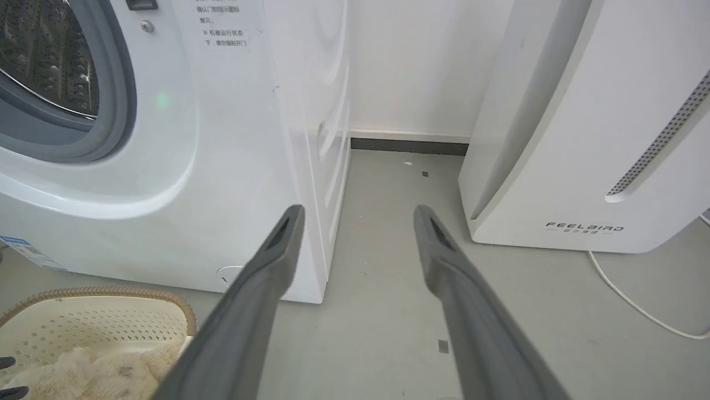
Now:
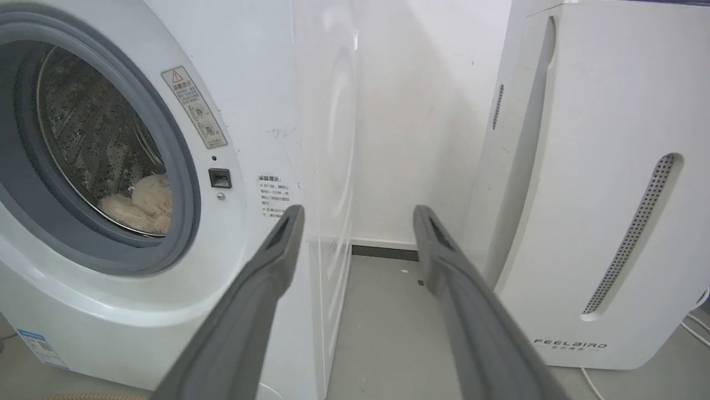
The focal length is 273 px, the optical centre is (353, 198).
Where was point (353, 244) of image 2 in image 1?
[352, 136]
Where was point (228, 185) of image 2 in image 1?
[153, 6]
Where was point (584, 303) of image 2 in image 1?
[612, 183]
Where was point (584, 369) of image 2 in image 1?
[592, 252]
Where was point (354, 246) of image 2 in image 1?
[353, 139]
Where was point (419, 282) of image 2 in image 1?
[424, 174]
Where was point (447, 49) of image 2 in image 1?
out of view
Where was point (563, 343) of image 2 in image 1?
[578, 226]
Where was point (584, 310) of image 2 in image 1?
[610, 191]
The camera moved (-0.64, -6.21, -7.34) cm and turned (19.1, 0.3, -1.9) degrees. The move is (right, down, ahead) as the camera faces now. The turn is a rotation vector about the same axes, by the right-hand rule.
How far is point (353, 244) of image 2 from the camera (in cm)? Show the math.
In image 1: (352, 136)
Lens distortion: small
Corrected for the turn = (352, 136) rotated by (-19.1, -0.3, 1.9) degrees = (351, 228)
Parallax in y = 228 − 244 = -16 px
Pixels from centre = 228 − 198 = 30 px
Depth = (focal length × move down − pixels from centre × move ahead) / parallax = (273 × (-6.21) − 30 × (-7.34)) / (-16) = (-1695.33 − (-220.2)) / (-16) = -1475.13 / (-16) = 92.2 cm
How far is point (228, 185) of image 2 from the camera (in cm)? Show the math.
In image 1: (153, 6)
Lens distortion: too large to triangulate
Depth by eye ≈ 29.7 cm
